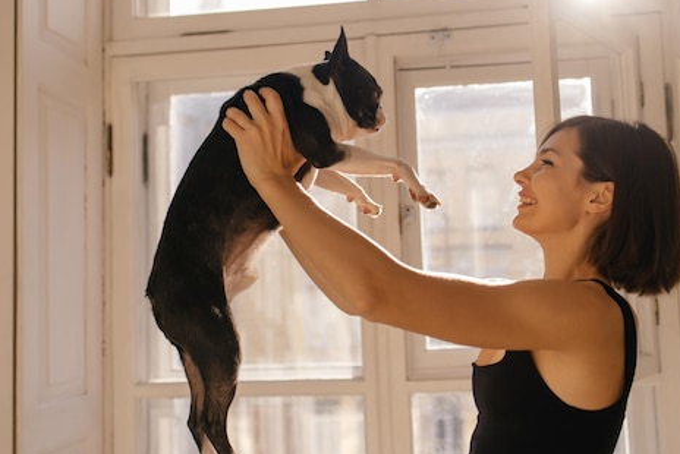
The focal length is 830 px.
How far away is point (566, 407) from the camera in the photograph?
3.53 feet

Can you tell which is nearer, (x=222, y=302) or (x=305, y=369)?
(x=222, y=302)

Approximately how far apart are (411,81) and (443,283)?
58.0 inches

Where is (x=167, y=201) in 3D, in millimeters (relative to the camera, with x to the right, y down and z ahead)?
(-522, -78, 2526)

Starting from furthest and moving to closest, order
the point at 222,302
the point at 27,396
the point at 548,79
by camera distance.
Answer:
the point at 27,396 > the point at 548,79 > the point at 222,302

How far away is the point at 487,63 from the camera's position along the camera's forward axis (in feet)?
7.83

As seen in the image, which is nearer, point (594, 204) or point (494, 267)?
point (594, 204)

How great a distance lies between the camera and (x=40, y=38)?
7.05 feet

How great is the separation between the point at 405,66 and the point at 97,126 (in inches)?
36.2

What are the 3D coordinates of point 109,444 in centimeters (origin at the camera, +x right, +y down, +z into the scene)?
(-68, 64, 247)

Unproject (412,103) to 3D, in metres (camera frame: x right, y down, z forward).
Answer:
(0.21, -0.36, 2.42)

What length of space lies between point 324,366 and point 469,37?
1.03 metres

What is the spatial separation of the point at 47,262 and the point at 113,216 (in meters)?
0.33

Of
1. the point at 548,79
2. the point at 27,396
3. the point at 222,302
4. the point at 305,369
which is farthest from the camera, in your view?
the point at 305,369

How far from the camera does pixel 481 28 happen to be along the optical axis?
232 centimetres

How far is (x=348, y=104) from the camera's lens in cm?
120

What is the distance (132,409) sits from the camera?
246 centimetres

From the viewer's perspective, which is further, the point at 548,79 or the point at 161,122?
the point at 161,122

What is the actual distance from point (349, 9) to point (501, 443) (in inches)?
62.8

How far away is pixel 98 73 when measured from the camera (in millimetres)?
2472

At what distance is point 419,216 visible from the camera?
2.40 m

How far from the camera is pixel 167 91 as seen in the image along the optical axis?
2.54 metres

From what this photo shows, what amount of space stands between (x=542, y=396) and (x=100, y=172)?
1731 millimetres
